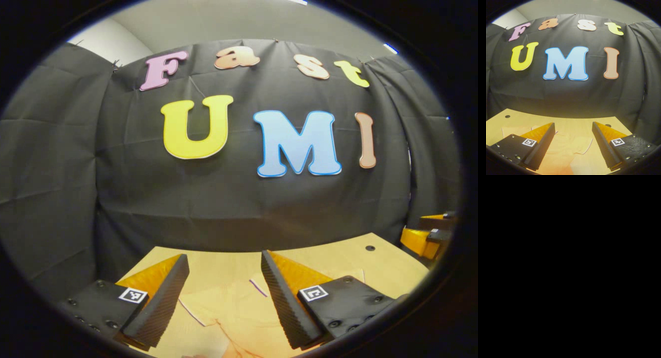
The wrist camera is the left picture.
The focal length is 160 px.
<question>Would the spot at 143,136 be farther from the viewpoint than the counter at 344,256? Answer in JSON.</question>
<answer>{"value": true}</answer>
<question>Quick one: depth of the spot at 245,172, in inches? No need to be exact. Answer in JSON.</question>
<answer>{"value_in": 27}</answer>
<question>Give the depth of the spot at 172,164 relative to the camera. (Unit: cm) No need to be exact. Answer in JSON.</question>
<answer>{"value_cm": 70}</answer>
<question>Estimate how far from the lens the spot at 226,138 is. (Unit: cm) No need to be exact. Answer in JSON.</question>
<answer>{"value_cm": 71}</answer>
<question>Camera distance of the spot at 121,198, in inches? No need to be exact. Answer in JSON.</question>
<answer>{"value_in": 27}</answer>
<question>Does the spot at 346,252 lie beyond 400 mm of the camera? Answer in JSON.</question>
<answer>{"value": true}</answer>
